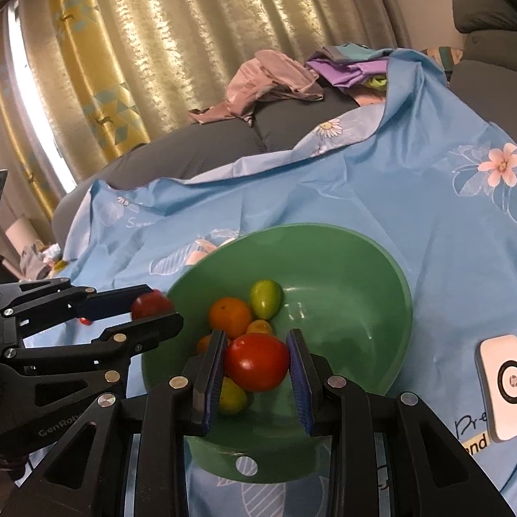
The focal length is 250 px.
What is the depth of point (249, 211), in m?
0.449
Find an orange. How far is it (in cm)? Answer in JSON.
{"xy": [229, 317], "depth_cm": 23.2}
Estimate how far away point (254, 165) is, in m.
0.546
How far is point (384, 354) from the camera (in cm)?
15.7
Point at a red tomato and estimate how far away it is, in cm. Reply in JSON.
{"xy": [256, 362], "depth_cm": 10.0}
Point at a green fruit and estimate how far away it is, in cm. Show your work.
Position in the image: (266, 298)
Endpoints: (249, 299), (282, 301)
Apparent size = sqrt((282 - 249)^2 + (301 - 299)^2) = 33 px
Physical size ≈ 3.5 cm
Distance = focal length * physical size / apparent size = 250 * 3.5 / 33 = 26.5 cm
